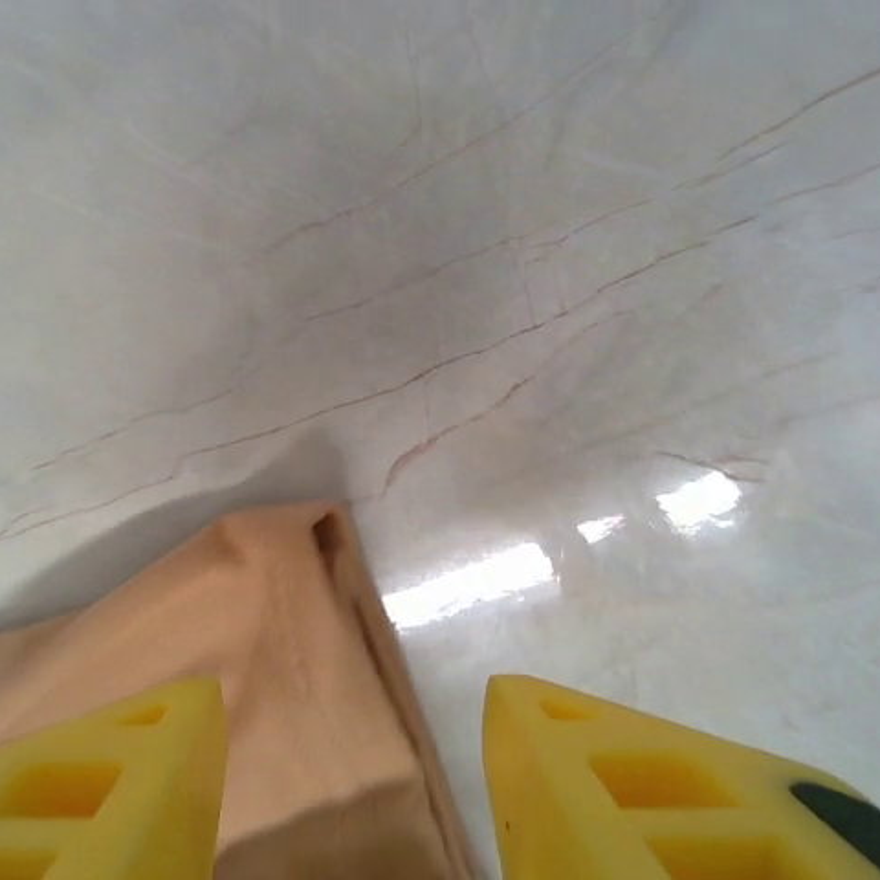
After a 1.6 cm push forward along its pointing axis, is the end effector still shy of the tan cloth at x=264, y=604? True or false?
true
